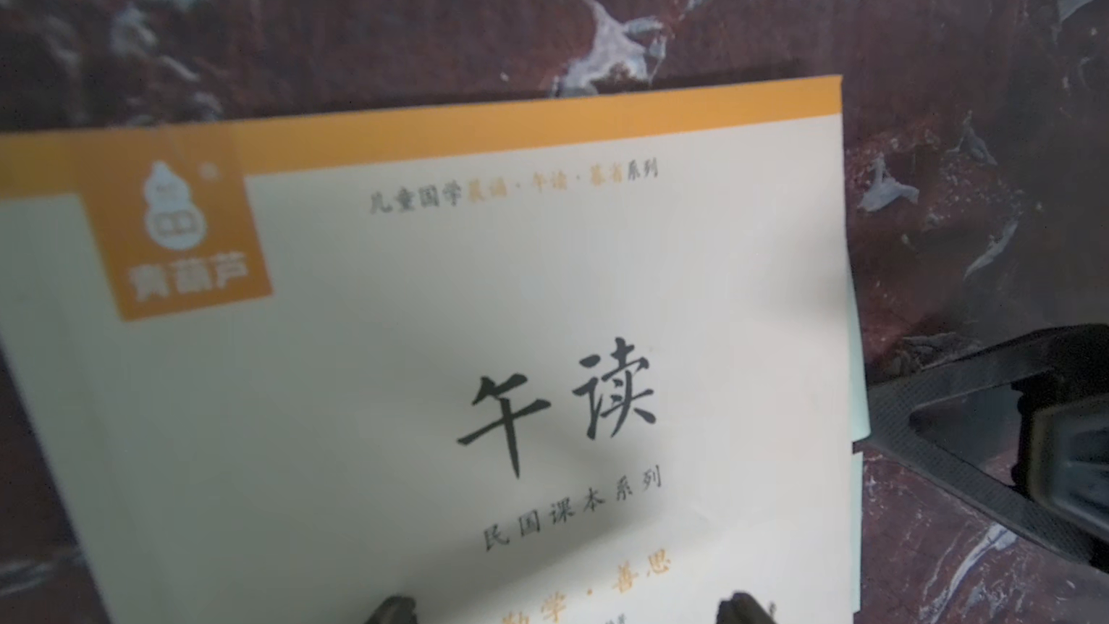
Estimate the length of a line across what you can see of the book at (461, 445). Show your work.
Real size ~ 17.6 cm
Edge pixels: (52, 473), (849, 419)
Apparent size = sqrt((849 - 52)**2 + (473 - 419)**2) = 799 px
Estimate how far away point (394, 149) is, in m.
0.09
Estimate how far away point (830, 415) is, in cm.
14.0
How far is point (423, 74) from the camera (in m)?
0.09
